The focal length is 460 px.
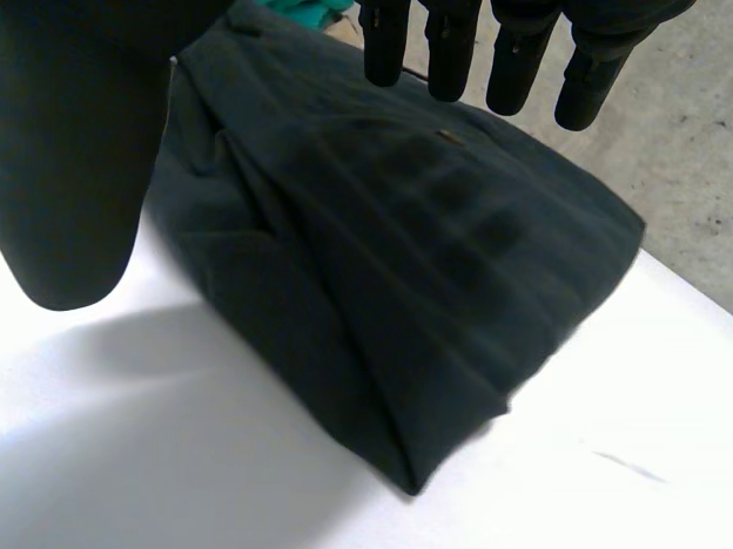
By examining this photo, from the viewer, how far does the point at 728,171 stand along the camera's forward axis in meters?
0.557

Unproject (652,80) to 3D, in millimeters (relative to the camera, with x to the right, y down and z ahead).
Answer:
(365, -249, 588)

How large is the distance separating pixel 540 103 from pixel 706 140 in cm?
21.2

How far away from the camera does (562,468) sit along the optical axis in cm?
17.6

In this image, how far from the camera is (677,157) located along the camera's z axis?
1.920 ft

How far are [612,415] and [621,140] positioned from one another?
0.518 metres

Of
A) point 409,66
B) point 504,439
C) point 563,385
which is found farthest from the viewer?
point 409,66

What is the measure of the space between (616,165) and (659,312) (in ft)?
0.976

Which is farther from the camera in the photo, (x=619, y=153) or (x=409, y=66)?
(x=409, y=66)

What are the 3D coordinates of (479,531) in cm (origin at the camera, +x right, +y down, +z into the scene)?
(3.4, 7.8, 13.9)

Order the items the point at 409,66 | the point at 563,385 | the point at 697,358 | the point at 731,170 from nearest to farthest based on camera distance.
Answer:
the point at 563,385 → the point at 697,358 → the point at 731,170 → the point at 409,66

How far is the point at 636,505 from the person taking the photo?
0.593 feet

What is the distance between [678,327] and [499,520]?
33.9 cm

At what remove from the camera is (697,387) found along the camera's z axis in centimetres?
30.8

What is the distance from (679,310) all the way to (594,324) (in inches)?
8.48

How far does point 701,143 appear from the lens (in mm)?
568

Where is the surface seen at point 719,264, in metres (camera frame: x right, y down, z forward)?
(0.441, -0.012, 0.578)

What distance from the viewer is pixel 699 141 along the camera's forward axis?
0.569 meters

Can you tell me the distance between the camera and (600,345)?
0.919 feet

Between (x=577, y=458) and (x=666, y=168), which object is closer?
(x=577, y=458)

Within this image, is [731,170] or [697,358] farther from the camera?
[731,170]

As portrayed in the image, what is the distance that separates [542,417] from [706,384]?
0.683 feet

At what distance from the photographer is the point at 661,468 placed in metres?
0.209
